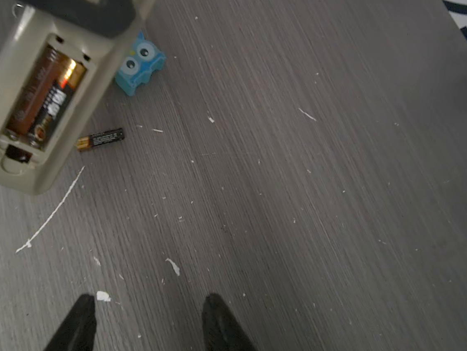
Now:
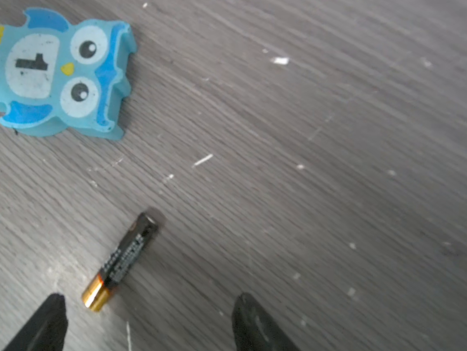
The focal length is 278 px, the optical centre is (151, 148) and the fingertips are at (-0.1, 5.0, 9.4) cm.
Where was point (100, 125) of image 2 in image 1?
[130, 81]
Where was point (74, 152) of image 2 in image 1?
[108, 86]
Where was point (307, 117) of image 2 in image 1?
[206, 146]
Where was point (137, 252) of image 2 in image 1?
[108, 140]
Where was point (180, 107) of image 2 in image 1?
[162, 104]
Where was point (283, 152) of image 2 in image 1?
[189, 151]
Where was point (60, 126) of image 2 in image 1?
[114, 69]
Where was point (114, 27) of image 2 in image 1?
[159, 53]
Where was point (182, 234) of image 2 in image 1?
[130, 150]
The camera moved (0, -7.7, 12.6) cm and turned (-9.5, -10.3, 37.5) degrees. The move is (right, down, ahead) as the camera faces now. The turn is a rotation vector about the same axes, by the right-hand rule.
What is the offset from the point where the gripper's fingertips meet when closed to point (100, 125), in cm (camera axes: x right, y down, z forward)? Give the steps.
In image 1: (130, 81)
Lens distortion: small, but non-square pixels can throw off triangulation
Depth by eye ≈ 11.9 cm
Right of the camera = (x - centre x) · depth / focal length = (100 - 151) · 11.9 / 278 = -2.2 cm
Down from the camera = (y - centre y) · depth / focal length = (125 - 148) · 11.9 / 278 = -1.0 cm
Offset = (right, down, depth) - fingertips = (-2.2, -1.0, 11.9) - (-0.1, 5.0, 9.4) = (-2.1, -6.0, 2.5) cm
Between the fingers? no
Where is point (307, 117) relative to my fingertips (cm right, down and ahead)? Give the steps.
In image 1: (206, 146)
Lens distortion: small
With the camera's turn undone = (206, 146) rotated by (9.5, 10.3, -37.5) degrees = (230, 49)
Disparity in x = 230 - 307 = -77 px
Pixels from centre = 230 - 151 = 79 px
Depth = (focal length · move right - pixels from centre · move ahead) / disparity = (278 · 0 - 79 · 12.6) / (-77) = (0 - 995.4) / (-77) = -995.4 / (-77) = 12.9 cm
Right of the camera = (x - centre x) · depth / focal length = (307 - 151) · 12.9 / 278 = 7.2 cm
Down from the camera = (y - centre y) · depth / focal length = (117 - 148) · 12.9 / 278 = -1.4 cm
Offset = (right, down, depth) - fingertips = (7.2, -1.4, 12.9) - (-0.1, 5.0, 9.4) = (7.3, -6.4, 3.5) cm
Between the fingers? no
